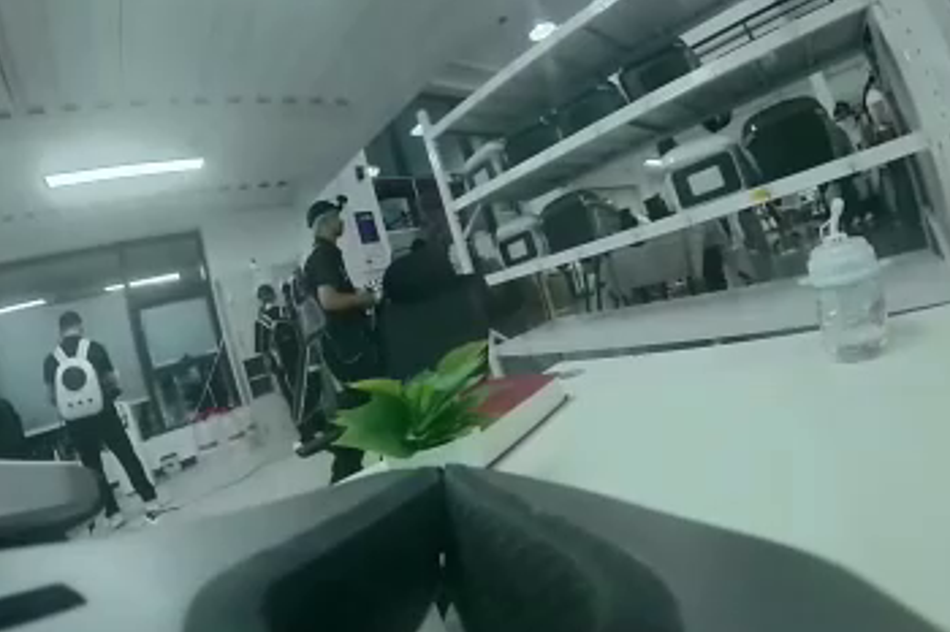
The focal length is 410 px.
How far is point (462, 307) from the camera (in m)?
1.188
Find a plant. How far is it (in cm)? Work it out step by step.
Pixel: (422, 402)
Edge pixels: (401, 380), (426, 449)
Apparent size = √((426 - 401)² + (449 - 380)²) = 73 px
Physical size ≈ 6.9 cm
Distance from the camera = focal length × physical size / apparent size = 410 × 6.9 / 73 = 38.8 cm
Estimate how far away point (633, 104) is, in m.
1.299
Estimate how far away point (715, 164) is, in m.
1.249
